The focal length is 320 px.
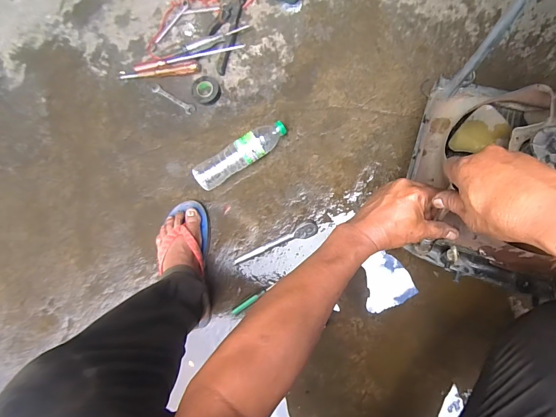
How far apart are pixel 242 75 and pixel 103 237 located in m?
0.488

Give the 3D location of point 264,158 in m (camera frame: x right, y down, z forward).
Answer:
(-0.027, -0.113, 0.743)

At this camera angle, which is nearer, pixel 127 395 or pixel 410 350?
pixel 127 395

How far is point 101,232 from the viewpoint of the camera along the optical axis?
2.564ft

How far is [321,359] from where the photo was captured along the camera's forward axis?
651 millimetres

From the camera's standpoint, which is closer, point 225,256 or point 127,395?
point 127,395

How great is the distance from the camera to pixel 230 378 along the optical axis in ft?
0.906

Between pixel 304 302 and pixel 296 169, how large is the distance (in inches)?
17.16

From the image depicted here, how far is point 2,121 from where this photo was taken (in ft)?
2.931

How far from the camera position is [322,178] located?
2.310 feet

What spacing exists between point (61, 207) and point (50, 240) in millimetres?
76

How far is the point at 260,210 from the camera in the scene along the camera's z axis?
722 millimetres

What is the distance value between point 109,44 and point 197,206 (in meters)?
0.489

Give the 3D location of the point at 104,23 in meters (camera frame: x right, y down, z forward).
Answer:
(-0.434, -0.468, 0.875)

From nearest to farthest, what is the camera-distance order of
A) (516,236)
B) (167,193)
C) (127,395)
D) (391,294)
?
(516,236) < (127,395) < (167,193) < (391,294)

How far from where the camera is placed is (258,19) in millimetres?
787

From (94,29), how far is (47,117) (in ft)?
0.824

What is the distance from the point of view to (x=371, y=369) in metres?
0.630

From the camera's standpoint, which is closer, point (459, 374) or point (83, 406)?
point (83, 406)

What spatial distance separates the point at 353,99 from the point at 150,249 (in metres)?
0.565

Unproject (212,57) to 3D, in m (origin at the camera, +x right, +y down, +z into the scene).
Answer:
(-0.152, -0.358, 0.790)

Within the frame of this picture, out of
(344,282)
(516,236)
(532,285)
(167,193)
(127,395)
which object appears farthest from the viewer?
(167,193)

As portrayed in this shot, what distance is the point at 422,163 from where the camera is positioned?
0.528 metres
